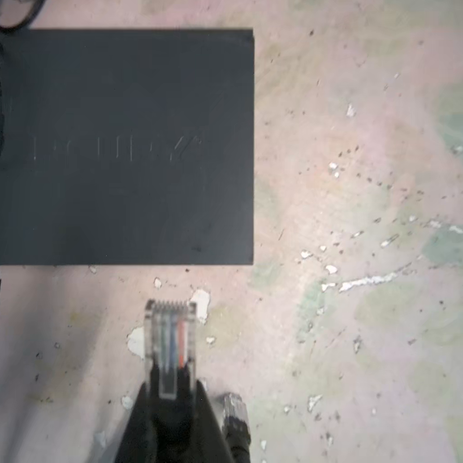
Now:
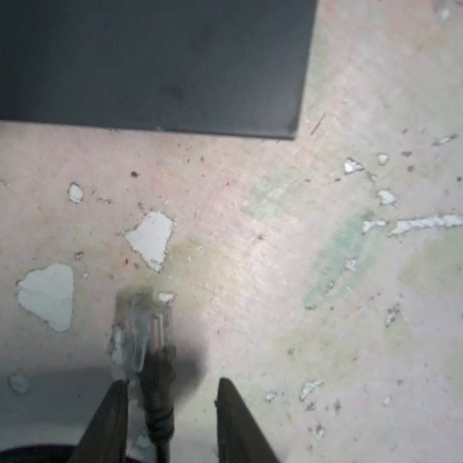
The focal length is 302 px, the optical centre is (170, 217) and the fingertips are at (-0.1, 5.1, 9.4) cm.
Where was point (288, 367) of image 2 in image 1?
[295, 386]
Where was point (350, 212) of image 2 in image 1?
[311, 280]
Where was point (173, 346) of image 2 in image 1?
[218, 373]
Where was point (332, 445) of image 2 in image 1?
[341, 451]
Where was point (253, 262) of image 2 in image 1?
[259, 314]
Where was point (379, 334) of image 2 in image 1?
[353, 358]
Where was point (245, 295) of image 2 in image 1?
[257, 336]
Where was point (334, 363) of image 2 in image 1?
[326, 382]
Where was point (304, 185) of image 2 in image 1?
[280, 267]
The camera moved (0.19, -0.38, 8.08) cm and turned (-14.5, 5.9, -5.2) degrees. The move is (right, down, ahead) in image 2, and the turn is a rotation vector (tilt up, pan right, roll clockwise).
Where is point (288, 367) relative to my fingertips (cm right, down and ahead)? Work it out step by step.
Same point in image 1: (295, 386)
Lens distortion: small, but non-square pixels can throw off triangulation
Depth ~ 10.8 cm
Right of the camera ~ 4.3 cm
Down from the camera ~ 5.0 cm
Offset = (right, down, depth) - fingertips = (4.3, 5.0, 10.8) - (-0.1, 5.1, 9.4) = (4.4, -0.1, 1.4) cm
Would the fingertips close on that exact spot? maybe
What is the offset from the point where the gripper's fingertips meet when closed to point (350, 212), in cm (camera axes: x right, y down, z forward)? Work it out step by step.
Same point in image 1: (311, 280)
Lens distortion: small
Corrected for the turn = (311, 280) rotated by (14.5, -5.9, 5.2) degrees = (269, 212)
Shift in x = 269 - 350 = -81 px
Pixels from centre = 269 - 170 = 99 px
Depth = (focal length * move right - pixels from centre * move ahead) / shift = (302 * 0.19 - 99 * 8.08) / (-81) = (57.38 - 799.92) / (-81) = -742.54 / (-81) = 9.2 cm
Right of the camera = (x - centre x) * depth / focal length = (350 - 170) * 9.2 / 302 = 5.5 cm
Down from the camera = (y - centre y) * depth / focal length = (212 - 217) * 9.2 / 302 = -0.2 cm
Offset = (right, down, depth) - fingertips = (5.5, -0.2, 9.2) - (-0.1, 5.1, 9.4) = (5.6, -5.3, -0.2) cm
Would the fingertips close on that exact spot? no
